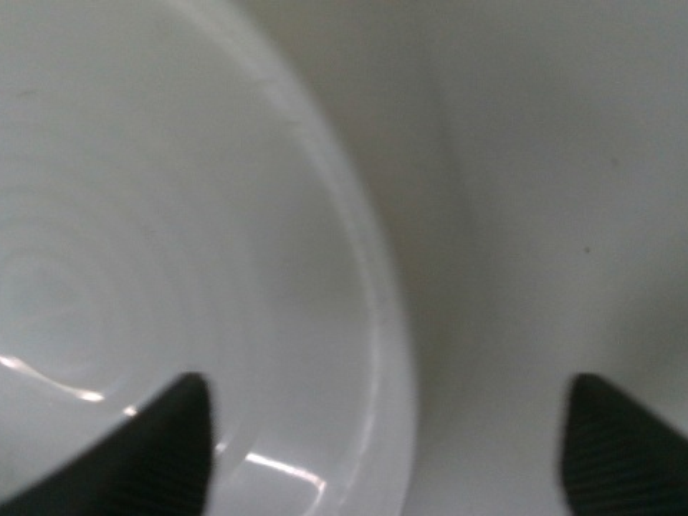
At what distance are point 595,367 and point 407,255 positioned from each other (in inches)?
1.74

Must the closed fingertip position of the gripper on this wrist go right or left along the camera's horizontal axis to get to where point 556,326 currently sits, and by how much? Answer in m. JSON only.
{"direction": "right", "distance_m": 0.036}

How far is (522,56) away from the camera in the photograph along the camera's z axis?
11.6 cm

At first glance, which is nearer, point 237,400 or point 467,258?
point 467,258

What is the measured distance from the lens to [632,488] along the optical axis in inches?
3.63

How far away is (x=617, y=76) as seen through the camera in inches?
4.44

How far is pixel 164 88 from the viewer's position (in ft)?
0.44

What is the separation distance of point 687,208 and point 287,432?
98 mm

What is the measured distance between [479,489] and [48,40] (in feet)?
0.46

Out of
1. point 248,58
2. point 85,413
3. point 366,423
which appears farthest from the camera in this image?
point 85,413

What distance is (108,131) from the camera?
0.14 metres

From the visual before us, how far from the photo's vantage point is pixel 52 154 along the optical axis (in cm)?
15.1

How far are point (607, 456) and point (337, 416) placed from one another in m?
0.07

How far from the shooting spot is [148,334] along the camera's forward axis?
0.16 metres

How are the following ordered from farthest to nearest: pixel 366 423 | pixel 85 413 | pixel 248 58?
pixel 85 413, pixel 366 423, pixel 248 58

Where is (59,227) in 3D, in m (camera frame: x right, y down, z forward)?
(-0.068, -0.007, 0.156)

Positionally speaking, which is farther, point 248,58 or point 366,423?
point 366,423

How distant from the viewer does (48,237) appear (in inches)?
6.22

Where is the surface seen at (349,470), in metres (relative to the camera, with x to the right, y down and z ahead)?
(0.001, 0.051, 0.155)

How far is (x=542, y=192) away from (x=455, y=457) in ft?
0.21

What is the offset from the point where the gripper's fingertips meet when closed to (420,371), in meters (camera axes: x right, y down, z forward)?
(0.010, -0.006, 0.026)

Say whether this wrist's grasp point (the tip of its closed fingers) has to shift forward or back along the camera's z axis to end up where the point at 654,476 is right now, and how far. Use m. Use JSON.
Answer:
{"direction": "back", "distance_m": 0.032}

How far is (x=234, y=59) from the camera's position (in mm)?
127

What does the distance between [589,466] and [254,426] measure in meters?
0.08

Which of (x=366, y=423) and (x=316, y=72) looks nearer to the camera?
(x=316, y=72)

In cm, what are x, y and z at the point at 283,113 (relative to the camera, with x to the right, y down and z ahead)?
(-1.2, -2.8, 12.8)

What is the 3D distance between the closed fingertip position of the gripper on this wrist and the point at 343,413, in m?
0.03
